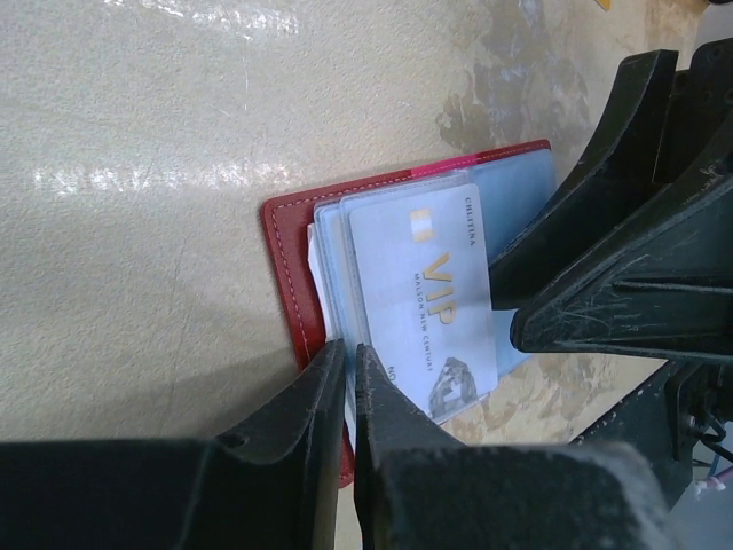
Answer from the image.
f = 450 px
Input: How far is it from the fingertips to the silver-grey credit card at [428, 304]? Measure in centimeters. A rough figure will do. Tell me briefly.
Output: My estimate: 3 centimeters.
